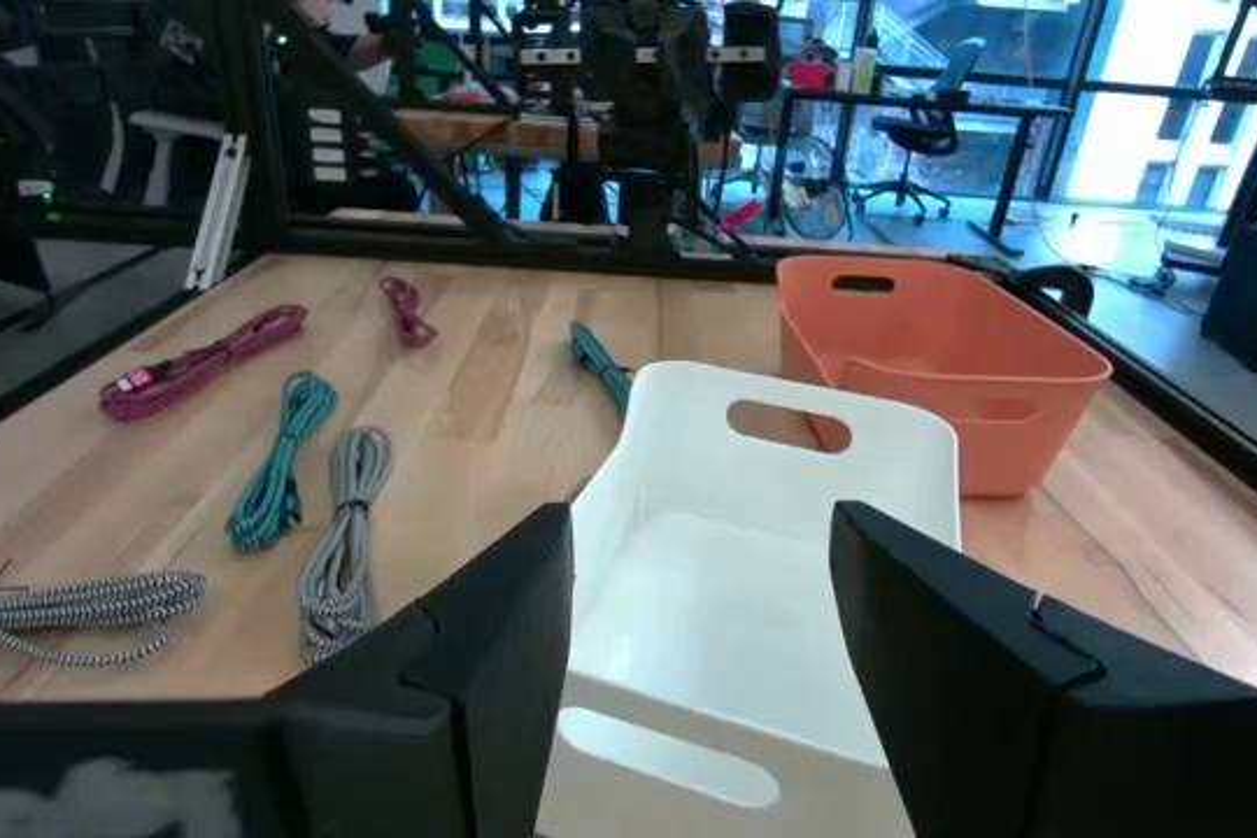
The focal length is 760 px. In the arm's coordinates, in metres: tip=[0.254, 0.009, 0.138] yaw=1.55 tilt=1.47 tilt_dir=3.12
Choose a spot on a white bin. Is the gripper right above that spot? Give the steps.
White bin: at (715, 743)
Going straight down, the gripper lands: below the picture
Offset right in the picture ≈ 0.008 m
Offset up in the picture ≈ 0.040 m
Picture right, in the arm's axes = (cos(yaw), sin(yaw)) = (cos(1.55), sin(1.55)) = (0.021, 1.000)
Picture up, in the arm's axes = (-sin(yaw), cos(yaw)) = (-1.000, 0.021)
Move = offset right × picture right + offset up × picture up = 0.008 × (0.021, 1.000) + 0.040 × (-1.000, 0.021) = (-0.040, 0.009) m
Goal = tip + move = (0.254, 0.009) + (-0.040, 0.009) = (0.214, 0.018) m
Distance to move = √((-0.040)² + 0.009²) = 0.041 m
Lined up (within 0.02 m)? 0.041 ≥ 0.02, so no
